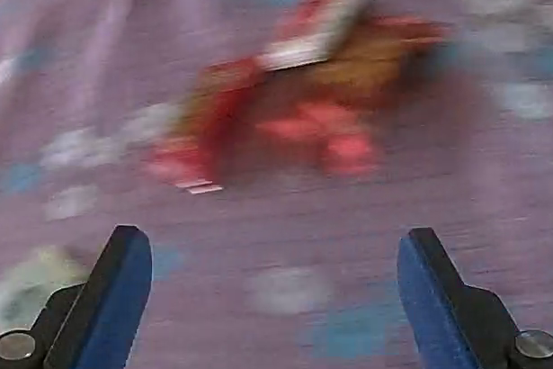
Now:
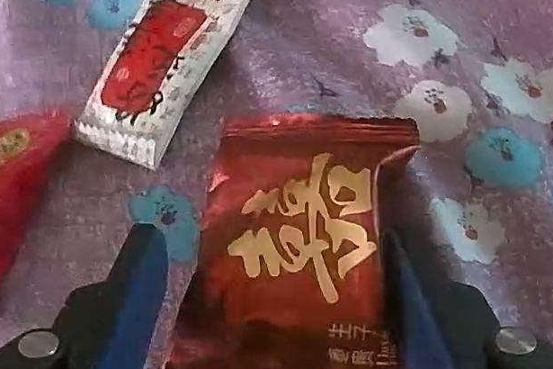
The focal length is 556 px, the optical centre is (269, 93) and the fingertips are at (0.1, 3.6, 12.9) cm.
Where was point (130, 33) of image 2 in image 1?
[302, 3]
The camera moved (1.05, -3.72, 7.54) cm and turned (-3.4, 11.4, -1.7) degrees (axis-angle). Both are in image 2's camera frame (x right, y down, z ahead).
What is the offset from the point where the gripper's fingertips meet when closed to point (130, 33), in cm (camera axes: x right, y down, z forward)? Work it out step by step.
Match in image 1: (302, 3)
Lens distortion: small
Without the rotation = (302, 3) rotated by (3.4, -11.4, 1.7) degrees = (194, -33)
Parallax in y = -33 - 33 = -66 px
Pixels from centre = -33 - 93 = -126 px
Depth = (focal length * move down - pixels from centre * move ahead) / parallax = (556 * (-3.72) - (-126) * 7.54) / (-66) = (-2068.32 - (-950.04)) / (-66) = -1118.28 / (-66) = 16.9 cm
Right of the camera = (x - centre x) * depth / focal length = (130 - 269) * 16.9 / 556 = -4.2 cm
Down from the camera = (y - centre y) * depth / focal length = (33 - 93) * 16.9 / 556 = -1.8 cm
Offset = (right, down, depth) - fingertips = (-4.2, -1.8, 16.9) - (0.1, 3.6, 12.9) = (-4.3, -5.4, 4.0) cm
Is that point where the fingertips would close? no
